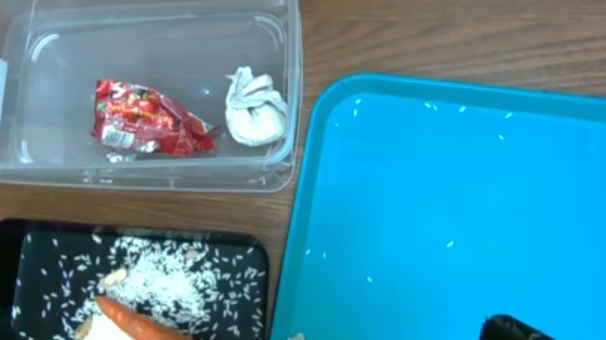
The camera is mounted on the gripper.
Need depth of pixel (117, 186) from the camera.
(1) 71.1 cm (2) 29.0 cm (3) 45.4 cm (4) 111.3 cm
3
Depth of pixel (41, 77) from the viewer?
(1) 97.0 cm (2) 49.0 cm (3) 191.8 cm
2
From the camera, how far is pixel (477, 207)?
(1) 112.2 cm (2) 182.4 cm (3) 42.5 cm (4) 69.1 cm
3
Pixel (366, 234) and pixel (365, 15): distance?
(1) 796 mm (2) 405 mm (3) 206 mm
3
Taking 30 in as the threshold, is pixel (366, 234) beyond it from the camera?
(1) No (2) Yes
1
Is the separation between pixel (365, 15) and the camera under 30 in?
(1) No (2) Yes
2
